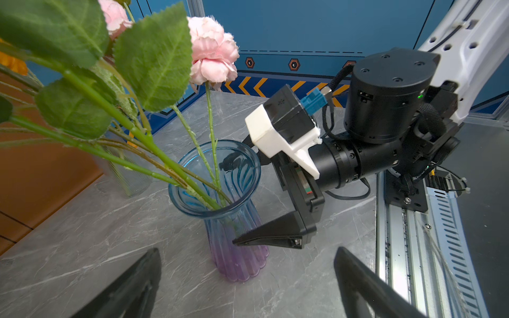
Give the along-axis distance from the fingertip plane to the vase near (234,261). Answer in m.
0.107
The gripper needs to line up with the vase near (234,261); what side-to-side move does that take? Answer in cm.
1.8 left
